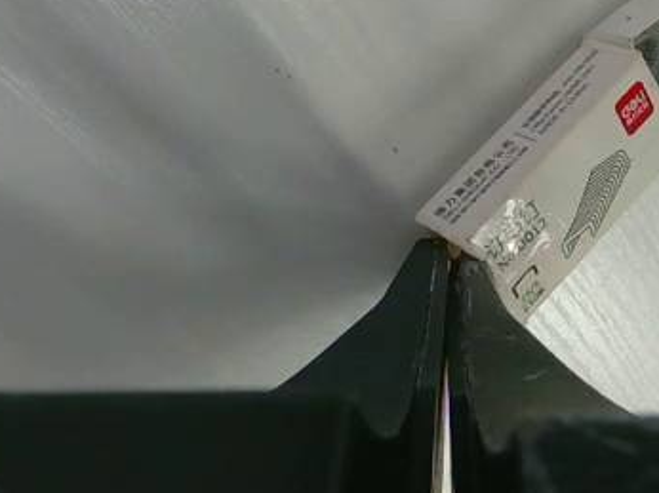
estimated 3D distance, the spot at pixel (395, 408) to the spot at pixel (267, 374) (m) = 0.072
less depth (the spot at pixel (267, 374) vs the spot at pixel (59, 71)) = spot at pixel (59, 71)
the spot at pixel (351, 99) camera distance (m) = 0.131
the spot at pixel (67, 84) distance to camera (m) = 0.111
the spot at pixel (595, 353) observed depth (m) = 0.186
true distance the spot at pixel (59, 71) to the spot at pixel (351, 99) (m) = 0.047
